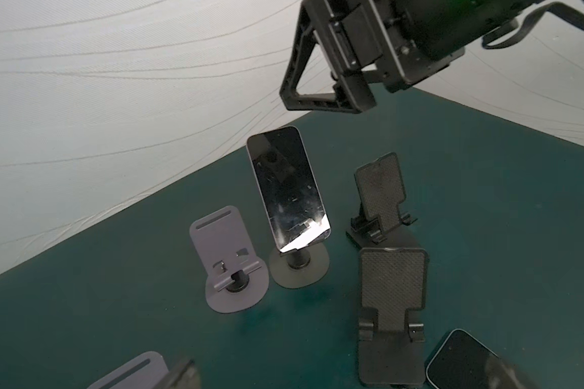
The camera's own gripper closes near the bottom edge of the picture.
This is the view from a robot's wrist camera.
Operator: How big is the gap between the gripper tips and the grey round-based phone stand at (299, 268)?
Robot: 15.0 inches
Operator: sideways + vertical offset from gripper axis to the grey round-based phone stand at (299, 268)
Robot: 2.1 inches left / 8.5 inches down
